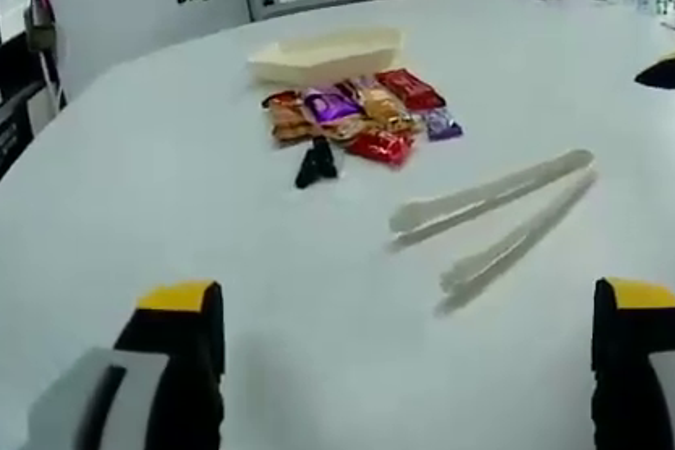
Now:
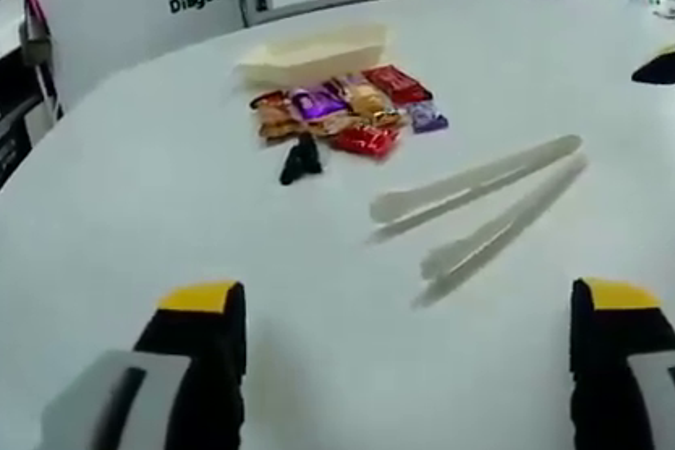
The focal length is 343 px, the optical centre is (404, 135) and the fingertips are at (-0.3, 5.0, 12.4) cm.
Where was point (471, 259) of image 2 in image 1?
[488, 271]
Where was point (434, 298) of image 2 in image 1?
[450, 309]
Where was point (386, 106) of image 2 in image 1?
[400, 111]
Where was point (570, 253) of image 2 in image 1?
[583, 265]
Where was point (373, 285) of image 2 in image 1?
[390, 295]
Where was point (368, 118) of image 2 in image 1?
[382, 124]
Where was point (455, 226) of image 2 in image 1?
[471, 237]
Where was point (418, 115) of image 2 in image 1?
[432, 123]
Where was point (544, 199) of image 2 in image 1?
[557, 212]
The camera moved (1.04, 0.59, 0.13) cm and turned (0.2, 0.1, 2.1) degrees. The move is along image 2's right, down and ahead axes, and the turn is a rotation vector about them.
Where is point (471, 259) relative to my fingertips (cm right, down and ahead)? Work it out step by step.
In image 1: (488, 271)
Lens distortion: too large to triangulate
Estimated depth ≈ 14.6 cm
Right of the camera ≈ 3.0 cm
Down from the camera ≈ 5.7 cm
From the fingertips = (right, down, depth) - fingertips = (3.0, 5.7, 14.6) - (-0.3, 5.0, 12.4) = (3.3, 0.7, 2.2) cm
Is that point where the fingertips would close? no
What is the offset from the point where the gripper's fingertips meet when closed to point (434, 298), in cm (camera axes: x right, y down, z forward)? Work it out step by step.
In image 1: (450, 309)
Lens distortion: too large to triangulate
Estimated depth ≈ 13.0 cm
Right of the camera ≈ 1.2 cm
Down from the camera ≈ 6.8 cm
From the fingertips = (right, down, depth) - fingertips = (1.2, 6.8, 13.0) - (-0.3, 5.0, 12.4) = (1.5, 1.8, 0.6) cm
Is that point where the fingertips would close? maybe
